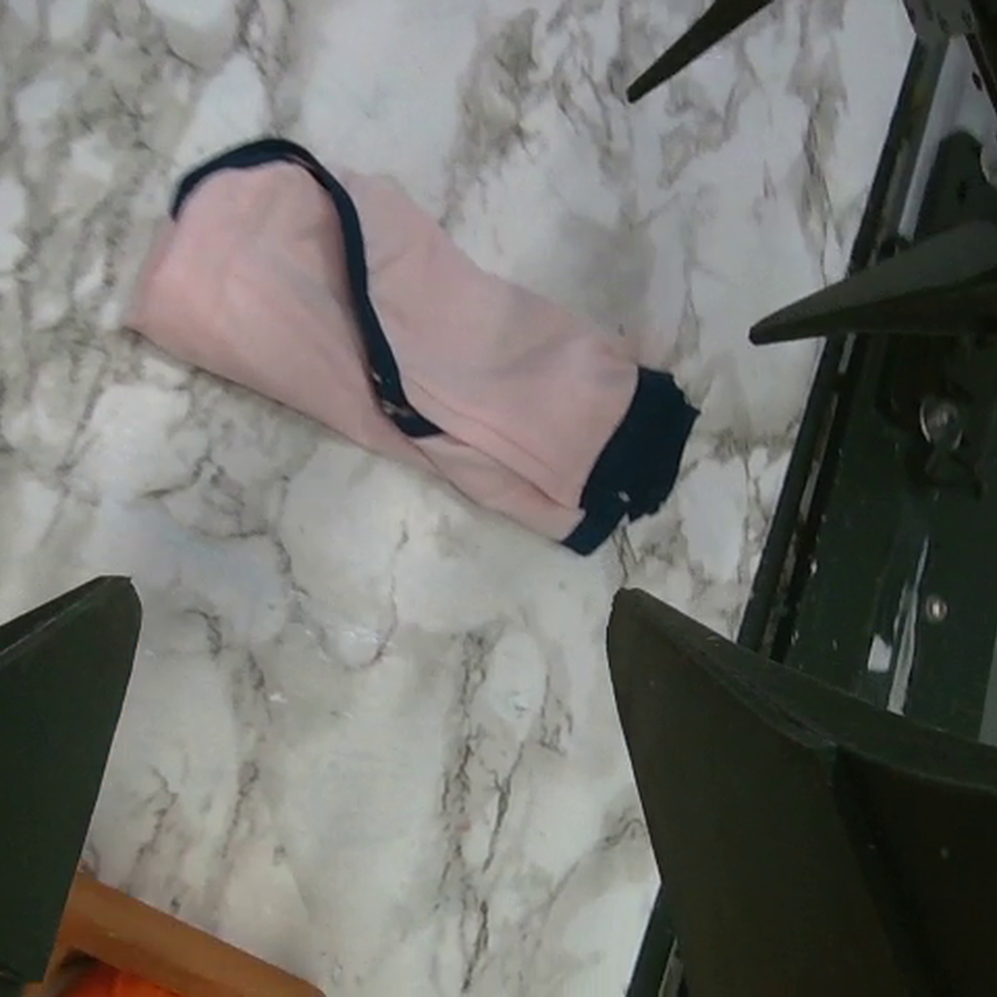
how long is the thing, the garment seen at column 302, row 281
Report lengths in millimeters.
About 215 millimeters
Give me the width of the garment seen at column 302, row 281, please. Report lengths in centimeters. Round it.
About 9 centimeters
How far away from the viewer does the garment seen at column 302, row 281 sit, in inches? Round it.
About 12 inches
